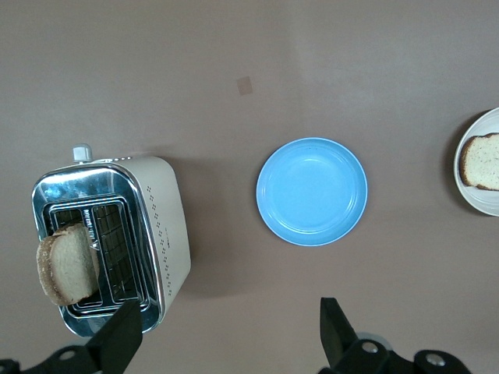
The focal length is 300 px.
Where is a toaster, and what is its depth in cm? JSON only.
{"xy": [125, 198], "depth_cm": 39.1}
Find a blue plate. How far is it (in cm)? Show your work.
Location: (313, 182)
Opposite edges: (256, 192), (367, 192)
Size in pixels = 367 − 256 = 111 px
Real size ≈ 20.0 cm
Depth = focal length × real size / size in pixels = 300 × 20.0 / 111 = 54.1 cm
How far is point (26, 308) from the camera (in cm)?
62.3
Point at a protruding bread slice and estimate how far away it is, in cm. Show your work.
Location: (66, 260)
Opposite edges: (56, 231), (79, 300)
Size in pixels = √((79 − 56)² + (300 − 231)²) = 73 px
Real size ≈ 9.6 cm
Depth = focal length × real size / size in pixels = 300 × 9.6 / 73 = 39.5 cm
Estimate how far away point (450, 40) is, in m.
0.516
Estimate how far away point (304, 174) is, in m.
0.552
